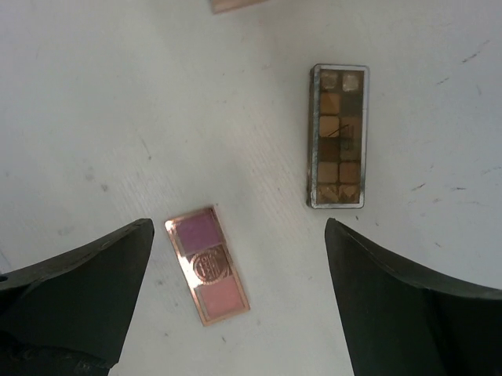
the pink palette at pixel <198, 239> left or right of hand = left
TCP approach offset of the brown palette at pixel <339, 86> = 6.6 inches
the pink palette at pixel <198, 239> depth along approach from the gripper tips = 2.4 inches
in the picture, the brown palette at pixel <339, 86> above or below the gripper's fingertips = above
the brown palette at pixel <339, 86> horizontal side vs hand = right
